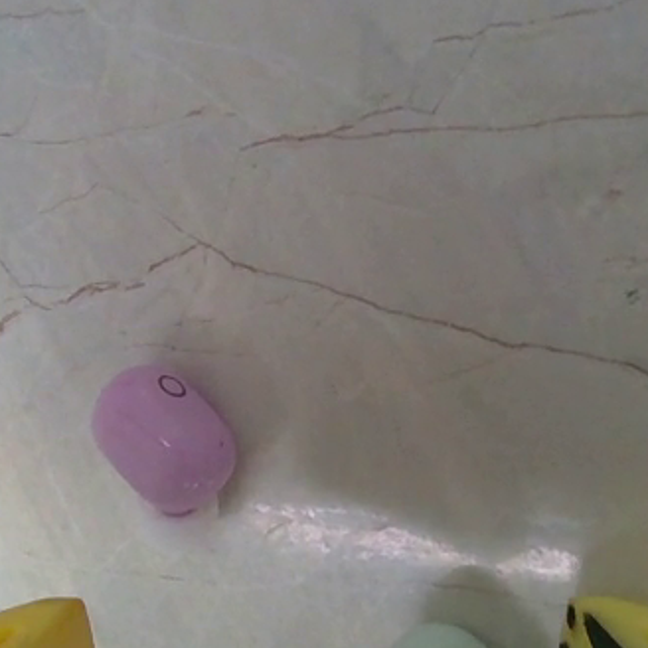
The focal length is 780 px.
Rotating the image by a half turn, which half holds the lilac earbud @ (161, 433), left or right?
Right
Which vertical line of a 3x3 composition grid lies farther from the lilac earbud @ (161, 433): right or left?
Right
